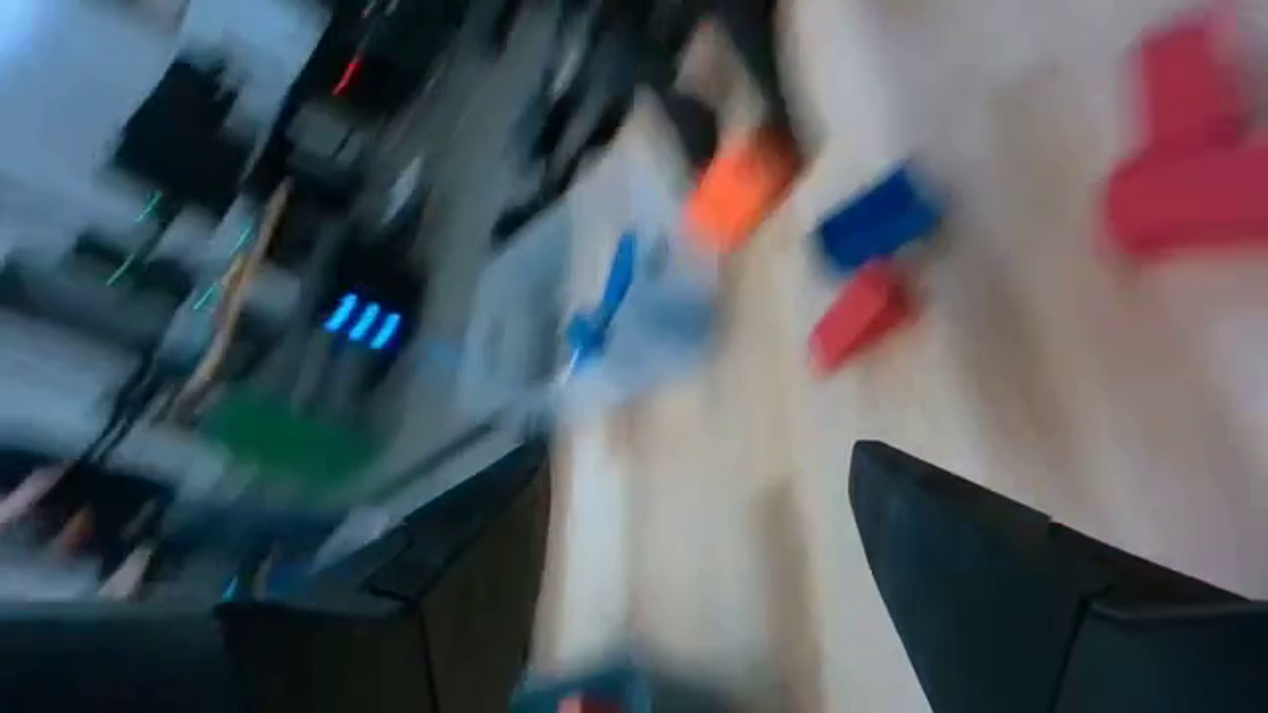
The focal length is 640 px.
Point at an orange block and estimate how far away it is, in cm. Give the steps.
Position in the image: (755, 167)
Edge pixels: (709, 164), (772, 209)
Size in pixels = √((772 - 709)² + (209 - 164)²) = 77 px
Actual size ≈ 2.5 cm
Distance from the camera = focal length · actual size / size in pixels = 640 · 2.5 / 77 = 20.8 cm
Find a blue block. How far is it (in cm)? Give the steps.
Position in the image: (892, 216)
Edge pixels: (828, 261), (925, 193)
Size in pixels = √((925 - 828)² + (261 - 193)²) = 118 px
Actual size ≈ 5.8 cm
Distance from the camera = focal length · actual size / size in pixels = 640 · 5.8 / 118 = 31.5 cm
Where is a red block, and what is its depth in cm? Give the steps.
Position in the image: (868, 309)
Edge pixels: (810, 346), (900, 281)
Size in pixels = √((900 - 810)² + (346 - 281)²) = 111 px
Actual size ≈ 5.9 cm
Distance from the camera = focal length · actual size / size in pixels = 640 · 5.9 / 111 = 34.0 cm
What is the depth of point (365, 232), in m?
3.881
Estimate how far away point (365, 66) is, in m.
4.329
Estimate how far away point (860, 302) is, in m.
0.325
